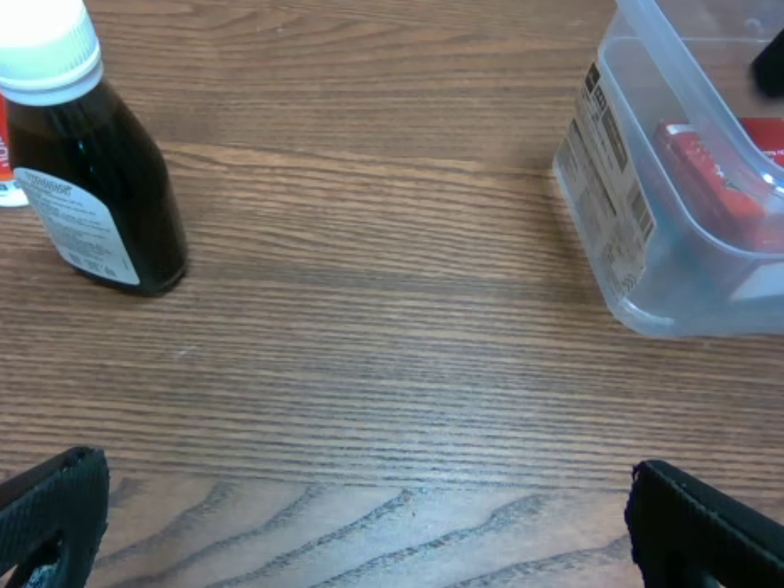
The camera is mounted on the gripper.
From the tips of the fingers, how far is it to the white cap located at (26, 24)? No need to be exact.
Roughly 14 centimeters.

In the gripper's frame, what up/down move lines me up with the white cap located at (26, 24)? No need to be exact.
The up/down move of the end effector in its own frame that lines it up with the white cap located at (26, 24) is 7 centimeters up.

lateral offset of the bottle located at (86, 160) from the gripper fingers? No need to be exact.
8 centimeters left to line up with the bottle located at (86, 160).

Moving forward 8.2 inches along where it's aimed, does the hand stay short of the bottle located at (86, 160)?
no

